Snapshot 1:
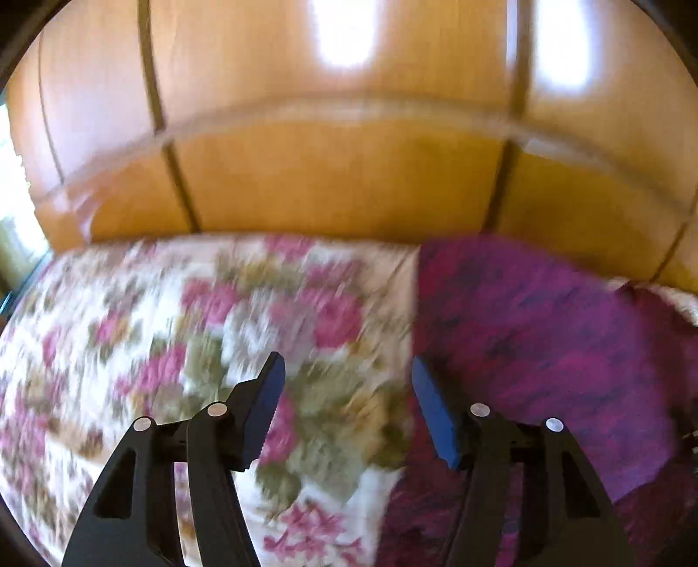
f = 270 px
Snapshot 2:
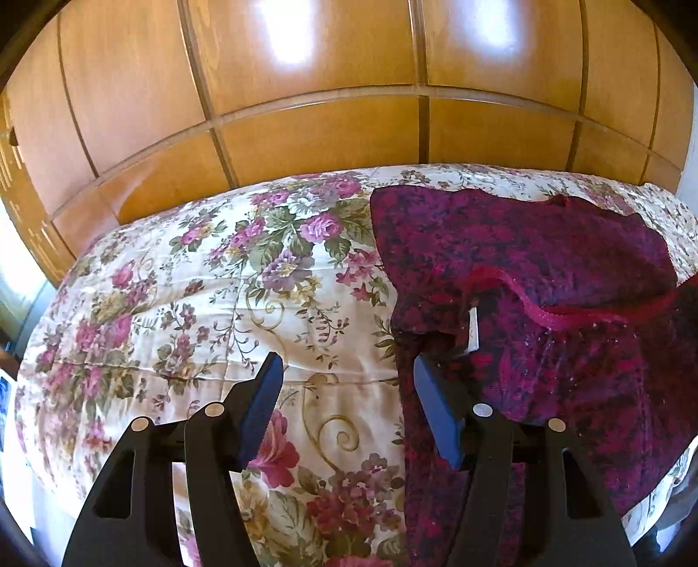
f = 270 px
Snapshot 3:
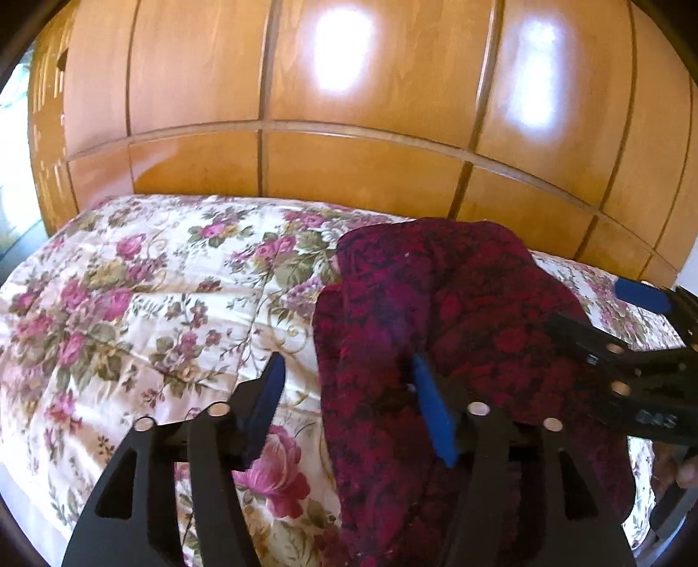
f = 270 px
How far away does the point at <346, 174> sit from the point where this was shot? 19.5in
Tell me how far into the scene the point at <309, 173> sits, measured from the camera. 19.6in
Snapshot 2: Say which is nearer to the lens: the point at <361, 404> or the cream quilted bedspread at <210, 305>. the point at <361, 404>
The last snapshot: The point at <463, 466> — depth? 2.4in
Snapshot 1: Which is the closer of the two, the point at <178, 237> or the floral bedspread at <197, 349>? the floral bedspread at <197, 349>
